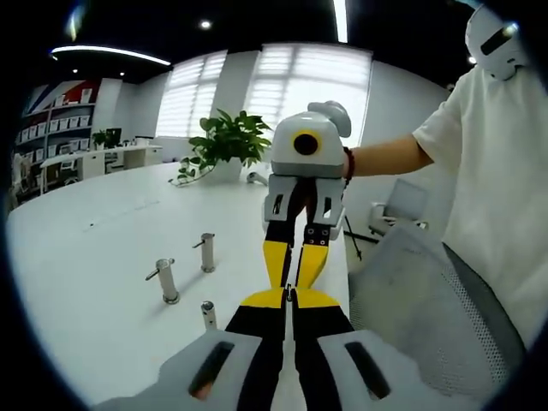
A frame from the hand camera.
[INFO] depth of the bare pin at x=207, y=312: 0.14 m
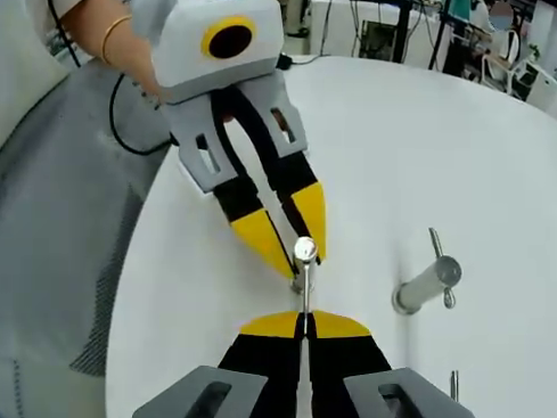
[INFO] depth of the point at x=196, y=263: 0.19 m
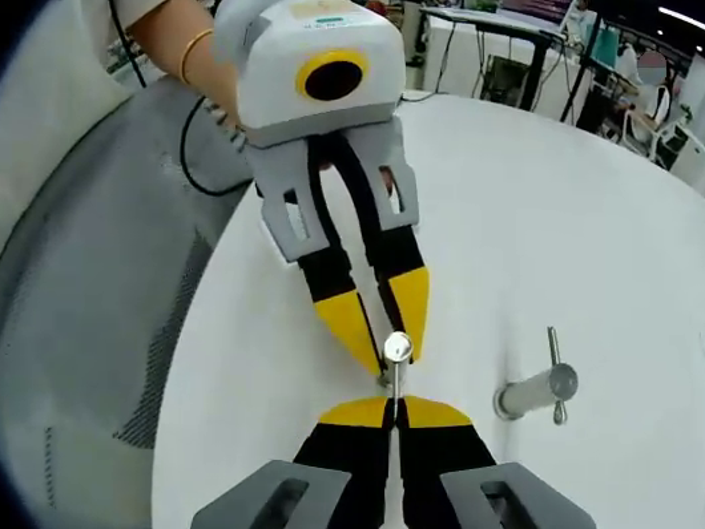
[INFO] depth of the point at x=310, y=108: 0.11 m
